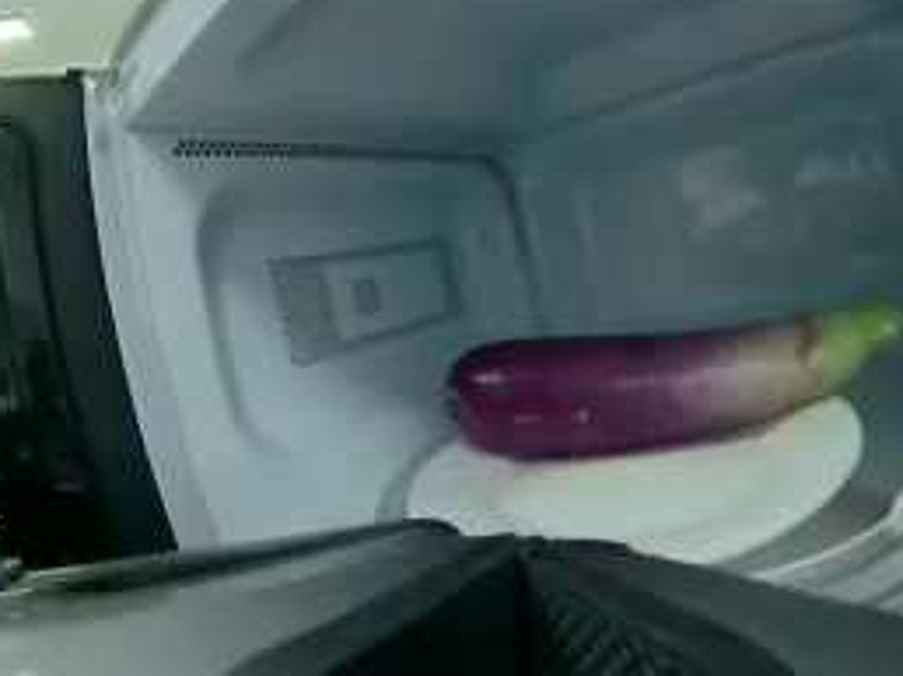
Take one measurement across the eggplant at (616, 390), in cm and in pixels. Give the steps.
True size ≈ 14.1 cm
Opposite edges: (450, 407), (854, 368)
Size in pixels = √((854 - 450)² + (407 - 368)²) = 406 px
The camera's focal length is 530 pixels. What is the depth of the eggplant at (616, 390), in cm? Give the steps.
Distance from the camera = focal length · true size / size in pixels = 530 · 14.1 / 406 = 18.4 cm
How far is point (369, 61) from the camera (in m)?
0.185
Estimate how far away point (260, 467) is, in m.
0.195
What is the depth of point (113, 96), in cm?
17.0
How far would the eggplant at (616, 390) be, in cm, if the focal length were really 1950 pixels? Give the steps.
Distance from the camera = focal length · true size / size in pixels = 1950 · 14.1 / 406 = 67.7 cm
